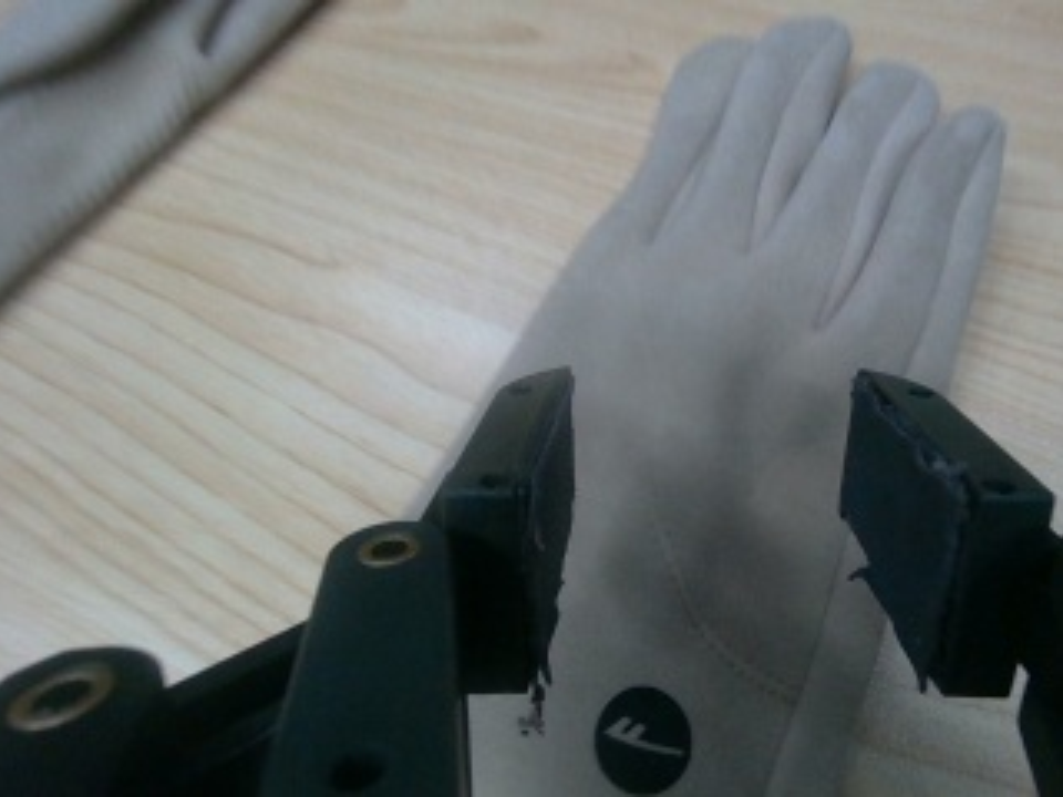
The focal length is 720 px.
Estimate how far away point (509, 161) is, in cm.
18.9
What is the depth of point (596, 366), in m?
0.15
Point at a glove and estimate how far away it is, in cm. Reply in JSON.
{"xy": [71, 94], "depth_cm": 18.7}
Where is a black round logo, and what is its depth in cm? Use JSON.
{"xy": [642, 725], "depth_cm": 10.1}
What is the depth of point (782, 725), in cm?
11.8
